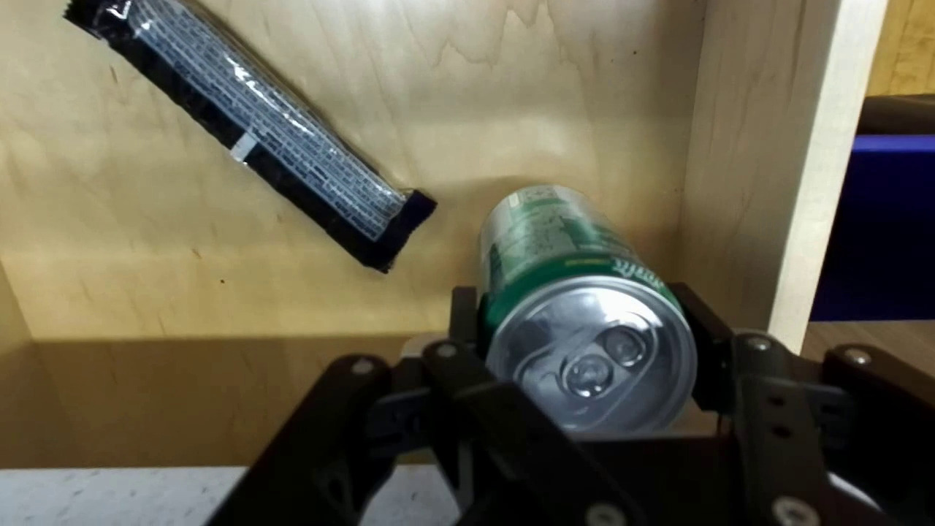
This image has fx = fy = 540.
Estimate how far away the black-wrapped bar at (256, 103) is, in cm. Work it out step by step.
Actual span ≈ 3.7 cm
Edges: (222, 144), (279, 76)
Span in pixels = √((279 - 222)² + (144 - 76)²) = 89 px
Depth = focal length · actual span / span in pixels = 540 · 3.7 / 89 = 22.4 cm
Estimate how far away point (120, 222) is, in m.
0.259
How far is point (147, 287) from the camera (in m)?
0.272
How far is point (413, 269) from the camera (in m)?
0.268
